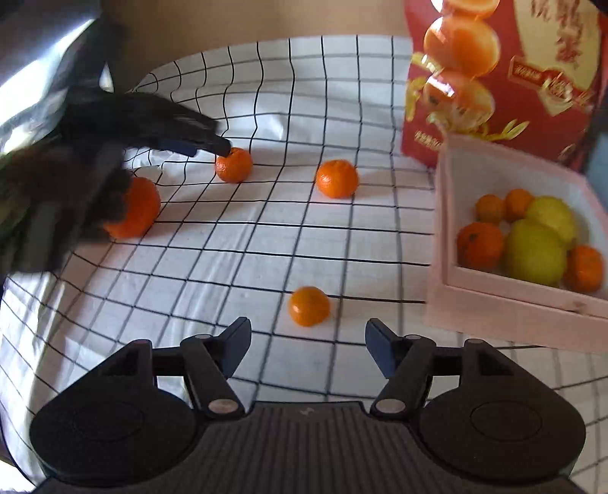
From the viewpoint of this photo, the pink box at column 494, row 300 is 14.9 centimetres away.
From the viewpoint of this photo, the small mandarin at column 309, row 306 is 19.5 centimetres away.
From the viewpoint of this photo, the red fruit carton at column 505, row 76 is 19.5 centimetres away.
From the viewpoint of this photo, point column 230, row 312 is 22.2 centimetres away.
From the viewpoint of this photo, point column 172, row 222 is 31.1 centimetres away.
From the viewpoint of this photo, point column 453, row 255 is 15.3 centimetres away.
